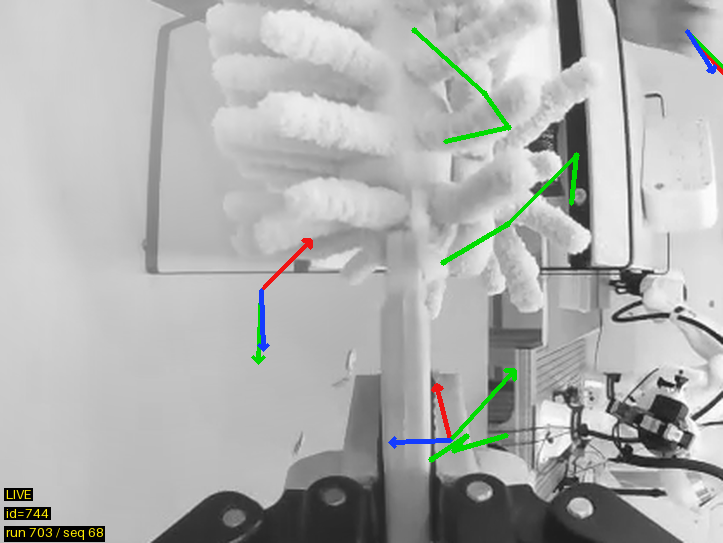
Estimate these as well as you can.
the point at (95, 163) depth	0.44 metres
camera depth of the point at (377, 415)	0.12 metres
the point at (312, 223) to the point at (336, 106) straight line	0.02 metres
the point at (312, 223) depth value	0.11 metres
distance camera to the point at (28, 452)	0.38 metres
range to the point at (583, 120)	0.31 metres
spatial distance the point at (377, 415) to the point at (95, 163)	0.39 metres
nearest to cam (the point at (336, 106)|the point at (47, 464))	the point at (336, 106)
